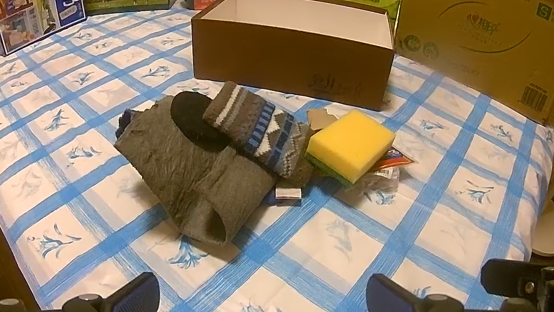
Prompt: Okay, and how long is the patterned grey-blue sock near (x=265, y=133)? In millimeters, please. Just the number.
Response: 127

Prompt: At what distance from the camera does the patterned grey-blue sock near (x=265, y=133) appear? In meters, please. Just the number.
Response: 0.422

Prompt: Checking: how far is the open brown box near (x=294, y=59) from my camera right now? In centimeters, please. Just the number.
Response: 57.1

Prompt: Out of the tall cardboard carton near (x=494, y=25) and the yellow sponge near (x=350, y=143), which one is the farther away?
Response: tall cardboard carton

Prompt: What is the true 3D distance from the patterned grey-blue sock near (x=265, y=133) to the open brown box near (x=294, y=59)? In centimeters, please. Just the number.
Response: 21.5

